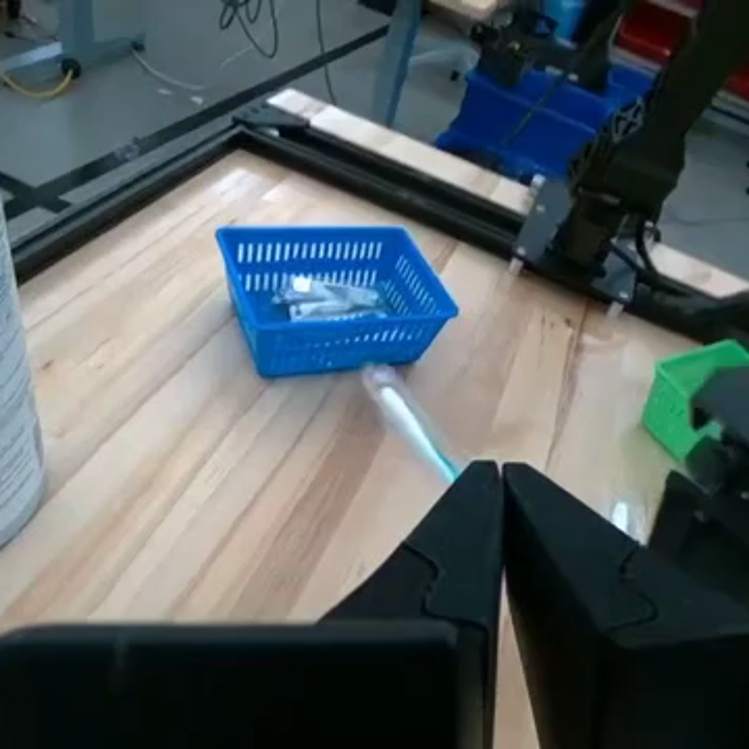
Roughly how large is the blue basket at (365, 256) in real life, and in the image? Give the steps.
Physical size: about 15.7 cm
Edge pixels: (234, 301), (452, 301)
Size in pixels = 452 - 234 = 218 px
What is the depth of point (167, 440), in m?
0.407
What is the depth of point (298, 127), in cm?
71.8
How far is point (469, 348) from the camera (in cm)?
56.0
